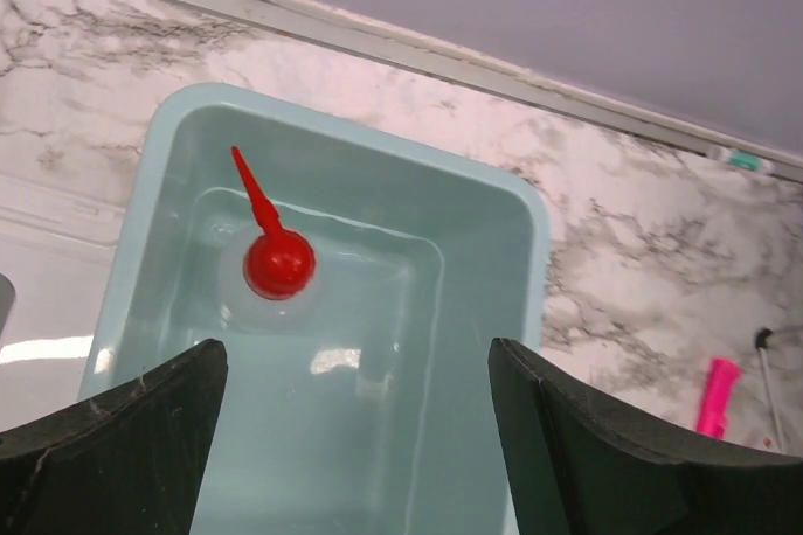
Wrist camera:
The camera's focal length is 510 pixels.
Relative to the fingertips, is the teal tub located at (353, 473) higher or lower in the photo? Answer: lower
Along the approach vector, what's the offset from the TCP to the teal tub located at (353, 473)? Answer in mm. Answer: 54
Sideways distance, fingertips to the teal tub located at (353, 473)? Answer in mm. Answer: 15 left
